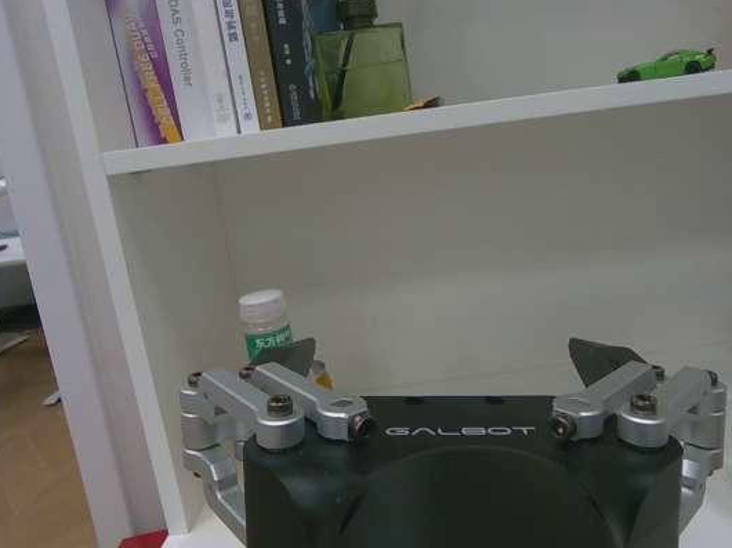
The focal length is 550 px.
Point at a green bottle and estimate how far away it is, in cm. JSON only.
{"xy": [362, 57], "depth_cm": 52.6}
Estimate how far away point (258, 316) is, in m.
0.473
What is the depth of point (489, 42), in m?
0.647
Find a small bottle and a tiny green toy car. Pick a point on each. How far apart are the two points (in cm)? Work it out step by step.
Small bottle: pixel (264, 307), depth ≈ 47.3 cm
Tiny green toy car: pixel (678, 64), depth ≈ 47.2 cm
Offset in the image plane ≈ 41.9 cm
Depth offset = 47.3 − 47.2 = 0.1 cm
Distance = √(offset in the image plane² + depth offset²) = √(41.9² + 0.1²) = 41.9 cm
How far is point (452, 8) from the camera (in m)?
0.640
